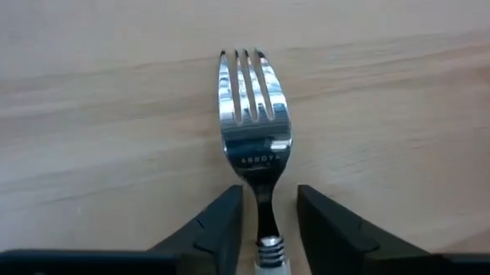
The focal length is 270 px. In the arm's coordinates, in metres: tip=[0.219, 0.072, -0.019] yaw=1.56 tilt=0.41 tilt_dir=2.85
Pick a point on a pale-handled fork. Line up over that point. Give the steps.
Pale-handled fork: at (255, 133)
Where the gripper would land: (273, 198)
Offset right in the picture ~ -0.011 m
Offset up in the picture ~ 0.024 m
Picture right, in the arm's axes = (cos(yaw), sin(yaw)) = (cos(1.56), sin(1.56)) = (0.011, 1.000)
Picture up, in the arm's axes = (-sin(yaw), cos(yaw)) = (-1.000, 0.011)
Move = offset right * picture right + offset up * picture up = -0.011 * (0.011, 1.000) + 0.024 * (-1.000, 0.011) = (-0.024, -0.011) m
New position = tip + move = (0.219, 0.072) + (-0.024, -0.011) = (0.195, 0.061) m
Distance to move = sqrt((-0.024)**2 + (-0.011)**2) = 0.026 m
Lined up before the move (within 0.02 m)? 0.026 >= 0.02, so no
